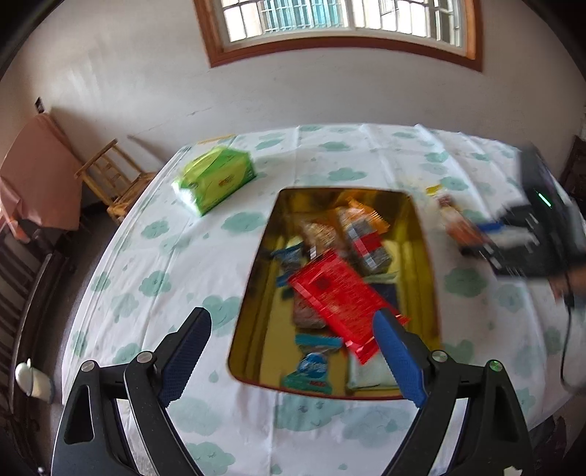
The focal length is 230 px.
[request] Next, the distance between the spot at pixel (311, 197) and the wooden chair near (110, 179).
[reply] 1.529 m
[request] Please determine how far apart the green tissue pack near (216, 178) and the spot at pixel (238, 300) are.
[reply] 0.214 m
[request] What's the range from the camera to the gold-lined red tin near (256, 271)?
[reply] 0.225 m
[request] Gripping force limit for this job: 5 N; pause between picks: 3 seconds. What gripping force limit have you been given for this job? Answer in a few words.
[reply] 5 N
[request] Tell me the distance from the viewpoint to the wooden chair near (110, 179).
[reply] 1.094 m
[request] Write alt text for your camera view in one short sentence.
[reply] A robot gripper hovers over an open container of assorted wrapped packets on a table.
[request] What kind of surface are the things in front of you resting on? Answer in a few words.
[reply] A table with a floral cloth
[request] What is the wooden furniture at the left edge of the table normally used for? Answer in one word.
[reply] Sitting
